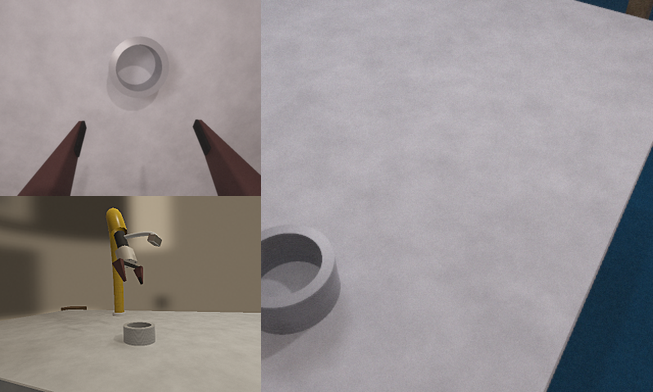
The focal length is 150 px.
Is distance camera to the surface at (8, 136) smaller than 20 cm? Answer: no
How far apart are the surface at (7, 50) and the surface at (147, 117) in real space, point to point, in centimetres? Answer: 28.9 cm
What's the distance to the surface at (0, 75) from the camera position, in centimetres? Answer: 28.0 cm
how far is it the surface at (34, 104) to the surface at (8, 136)
In centimetres, please. Answer: 9.7 cm
Estimate the distance between the camera and the surface at (27, 60). In centimetres, please. Answer: 27.6 cm
Distance between the surface at (0, 75) and the surface at (227, 105) please
In centimetres, please. Answer: 46.0 cm
